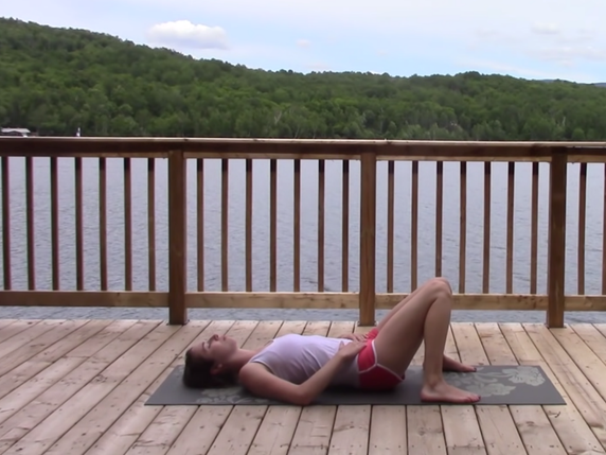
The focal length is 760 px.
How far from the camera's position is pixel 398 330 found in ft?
9.43

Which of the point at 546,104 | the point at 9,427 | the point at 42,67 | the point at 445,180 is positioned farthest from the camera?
the point at 445,180

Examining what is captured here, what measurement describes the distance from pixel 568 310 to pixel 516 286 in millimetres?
3977

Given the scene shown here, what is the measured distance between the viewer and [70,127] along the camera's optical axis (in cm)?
775

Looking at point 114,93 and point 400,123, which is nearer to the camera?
point 400,123

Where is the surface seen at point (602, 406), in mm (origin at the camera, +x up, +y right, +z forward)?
(-678, 1134, 2857)

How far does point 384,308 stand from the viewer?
430cm

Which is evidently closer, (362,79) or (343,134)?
(343,134)

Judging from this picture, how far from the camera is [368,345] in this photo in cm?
297

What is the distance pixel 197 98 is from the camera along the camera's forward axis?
877cm

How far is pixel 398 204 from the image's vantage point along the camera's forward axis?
635 inches

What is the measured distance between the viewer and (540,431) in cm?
259

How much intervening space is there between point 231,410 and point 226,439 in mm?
277

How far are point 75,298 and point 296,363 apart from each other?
75.4 inches

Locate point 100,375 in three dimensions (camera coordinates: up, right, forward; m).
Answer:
(-0.64, -0.88, 3.34)

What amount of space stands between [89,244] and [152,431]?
8698 millimetres

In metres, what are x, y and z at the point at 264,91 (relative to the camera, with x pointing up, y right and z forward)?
(1.58, -0.45, 8.89)

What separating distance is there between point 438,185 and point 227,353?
1.77 meters

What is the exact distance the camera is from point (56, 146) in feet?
14.0

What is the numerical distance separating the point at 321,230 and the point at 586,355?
1.55 metres

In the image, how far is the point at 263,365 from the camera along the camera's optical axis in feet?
9.59

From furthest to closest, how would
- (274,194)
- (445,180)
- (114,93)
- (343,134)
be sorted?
(445,180)
(114,93)
(343,134)
(274,194)
